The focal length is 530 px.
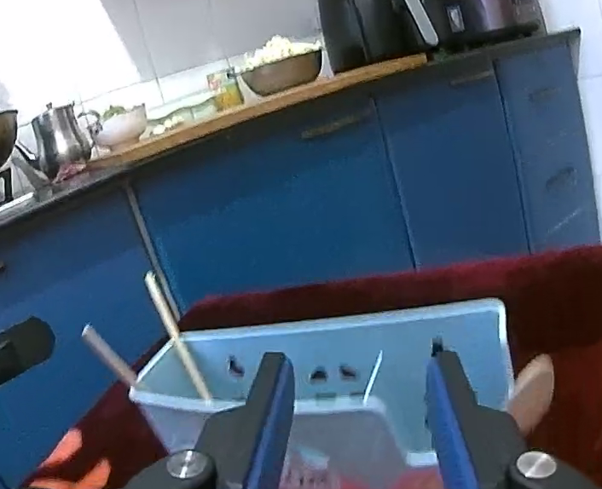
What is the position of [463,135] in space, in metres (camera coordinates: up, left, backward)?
(0.232, -0.344, -1.062)

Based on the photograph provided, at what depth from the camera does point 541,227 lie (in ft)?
4.112

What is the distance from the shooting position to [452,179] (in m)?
1.055

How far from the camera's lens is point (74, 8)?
1076 mm

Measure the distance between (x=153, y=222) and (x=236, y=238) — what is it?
5.45 inches

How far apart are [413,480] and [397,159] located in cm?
81.5

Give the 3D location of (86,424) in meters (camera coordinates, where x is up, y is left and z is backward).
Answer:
(-0.168, 0.205, -0.444)

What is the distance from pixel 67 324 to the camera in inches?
27.16

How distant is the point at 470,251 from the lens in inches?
43.66

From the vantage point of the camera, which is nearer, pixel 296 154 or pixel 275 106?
pixel 275 106

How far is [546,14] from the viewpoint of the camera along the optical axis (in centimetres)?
129.4

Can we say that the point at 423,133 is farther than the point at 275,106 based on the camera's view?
Yes

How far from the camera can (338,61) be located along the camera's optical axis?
123.1 centimetres

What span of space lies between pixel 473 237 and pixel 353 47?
1.730 feet

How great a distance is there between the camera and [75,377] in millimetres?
701

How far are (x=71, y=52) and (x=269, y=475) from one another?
1238 mm

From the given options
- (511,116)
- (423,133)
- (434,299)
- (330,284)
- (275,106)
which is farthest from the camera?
(511,116)

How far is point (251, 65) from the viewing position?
3.522 feet

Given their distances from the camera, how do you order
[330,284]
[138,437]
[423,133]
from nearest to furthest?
1. [138,437]
2. [330,284]
3. [423,133]

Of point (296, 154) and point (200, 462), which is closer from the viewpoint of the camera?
point (200, 462)

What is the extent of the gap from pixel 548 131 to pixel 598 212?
0.389 metres

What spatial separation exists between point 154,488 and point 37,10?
1270mm

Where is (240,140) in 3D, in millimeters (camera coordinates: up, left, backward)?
(161, 96, -799)
